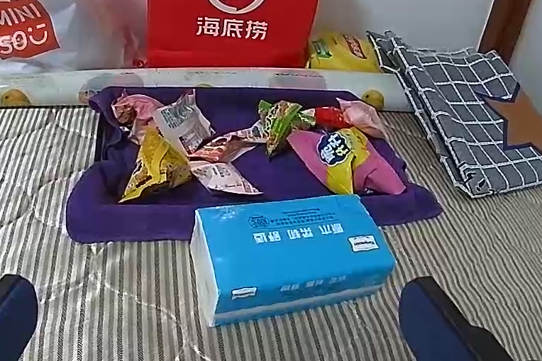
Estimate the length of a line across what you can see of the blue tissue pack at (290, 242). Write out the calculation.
Physical span ≈ 9.4 cm
Edge pixels: (285, 201), (300, 309)
Span in pixels = √((300 - 285)² + (309 - 201)²) = 109 px
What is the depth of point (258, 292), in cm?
31.2
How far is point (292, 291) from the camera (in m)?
0.32
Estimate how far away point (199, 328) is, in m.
0.34
